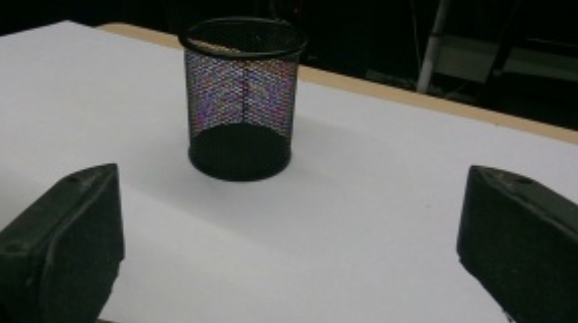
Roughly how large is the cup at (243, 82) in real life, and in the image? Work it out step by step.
True size ≈ 12.6 cm
Edge pixels: (243, 19), (243, 180)
Apparent size = 180 − 19 = 161 px
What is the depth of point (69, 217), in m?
0.075
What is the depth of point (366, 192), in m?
0.321
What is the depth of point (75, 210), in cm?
7.7
